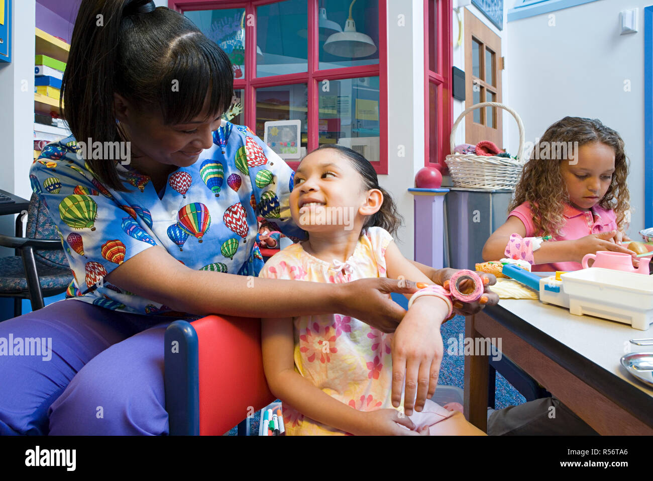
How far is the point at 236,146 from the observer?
1.07 meters

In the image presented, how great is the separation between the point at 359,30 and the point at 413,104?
724 millimetres

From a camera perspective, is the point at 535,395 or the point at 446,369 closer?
the point at 535,395

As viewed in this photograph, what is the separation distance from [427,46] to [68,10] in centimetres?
280

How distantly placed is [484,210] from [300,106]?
1.50m

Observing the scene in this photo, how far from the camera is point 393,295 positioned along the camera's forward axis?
223 centimetres

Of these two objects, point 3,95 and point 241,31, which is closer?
point 3,95

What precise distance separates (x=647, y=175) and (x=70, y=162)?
4.18 m

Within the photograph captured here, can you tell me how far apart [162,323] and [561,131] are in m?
1.50

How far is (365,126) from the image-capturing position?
307cm

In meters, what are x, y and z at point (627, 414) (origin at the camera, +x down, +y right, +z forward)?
(0.18, 0.32, 0.47)

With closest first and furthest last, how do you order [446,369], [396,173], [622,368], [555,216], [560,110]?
[622,368] < [555,216] < [446,369] < [396,173] < [560,110]

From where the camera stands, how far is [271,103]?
3344 mm

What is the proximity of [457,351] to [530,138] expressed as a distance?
2.77m

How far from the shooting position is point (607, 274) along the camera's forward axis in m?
0.81

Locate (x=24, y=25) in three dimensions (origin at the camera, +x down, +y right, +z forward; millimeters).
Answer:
(-1109, -1562, 2295)

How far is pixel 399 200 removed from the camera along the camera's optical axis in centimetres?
292

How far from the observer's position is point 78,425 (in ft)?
2.19

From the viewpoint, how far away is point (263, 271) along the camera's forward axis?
92 centimetres

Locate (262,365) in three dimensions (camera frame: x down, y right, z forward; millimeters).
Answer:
(228, -117, 812)

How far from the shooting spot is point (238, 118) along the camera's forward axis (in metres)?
3.46

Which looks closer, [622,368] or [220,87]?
[622,368]

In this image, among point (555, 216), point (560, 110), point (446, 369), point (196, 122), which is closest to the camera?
point (196, 122)
